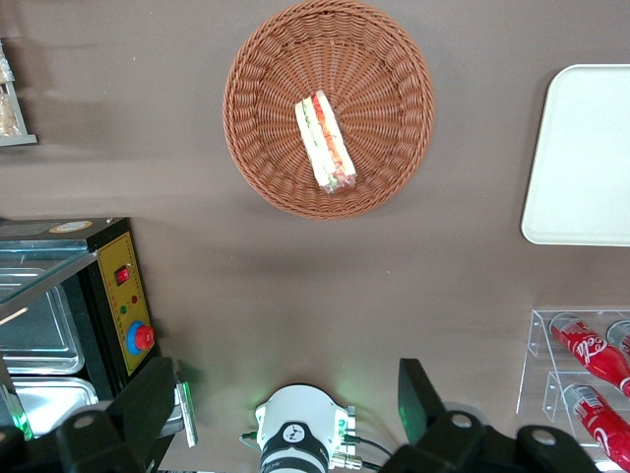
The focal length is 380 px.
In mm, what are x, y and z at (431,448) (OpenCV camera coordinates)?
(27, 50, 91)

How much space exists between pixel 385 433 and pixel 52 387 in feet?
2.081

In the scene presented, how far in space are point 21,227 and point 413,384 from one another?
73.4cm

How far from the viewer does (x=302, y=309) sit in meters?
0.701

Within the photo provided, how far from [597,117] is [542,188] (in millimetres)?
119

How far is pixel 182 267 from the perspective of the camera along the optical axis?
2.257ft

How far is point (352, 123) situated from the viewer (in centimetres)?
57.3

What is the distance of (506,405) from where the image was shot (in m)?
0.740

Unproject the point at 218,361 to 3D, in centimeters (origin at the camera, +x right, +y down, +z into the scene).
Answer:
(-19.8, 23.7, 75.6)

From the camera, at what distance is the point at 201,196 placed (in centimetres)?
63.9

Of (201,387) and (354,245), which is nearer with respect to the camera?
(354,245)

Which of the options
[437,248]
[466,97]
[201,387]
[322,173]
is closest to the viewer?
[322,173]

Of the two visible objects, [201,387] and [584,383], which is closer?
[584,383]

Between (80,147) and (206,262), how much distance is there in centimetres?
27.8

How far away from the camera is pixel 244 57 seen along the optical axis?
514mm

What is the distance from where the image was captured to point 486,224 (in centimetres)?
61.9

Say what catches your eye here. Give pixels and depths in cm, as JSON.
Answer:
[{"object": "sandwich", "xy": [325, 143], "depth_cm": 50.2}]

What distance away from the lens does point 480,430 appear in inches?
3.96
